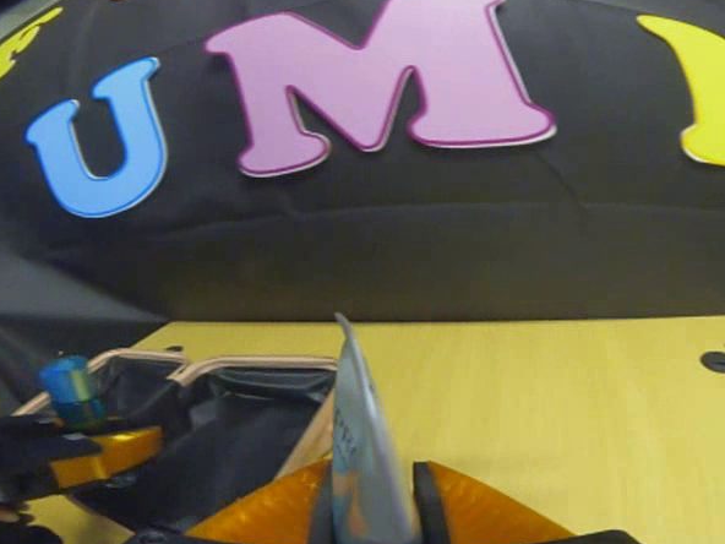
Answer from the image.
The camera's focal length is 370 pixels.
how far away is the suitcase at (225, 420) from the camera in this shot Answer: ~366 mm
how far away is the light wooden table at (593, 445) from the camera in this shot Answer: ~238 mm
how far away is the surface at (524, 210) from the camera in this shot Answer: ~407 mm
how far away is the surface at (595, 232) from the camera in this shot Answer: ~391 mm
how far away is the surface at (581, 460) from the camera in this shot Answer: ~227 mm
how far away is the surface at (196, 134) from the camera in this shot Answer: ~434 mm
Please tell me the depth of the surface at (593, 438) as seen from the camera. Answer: ~247 mm
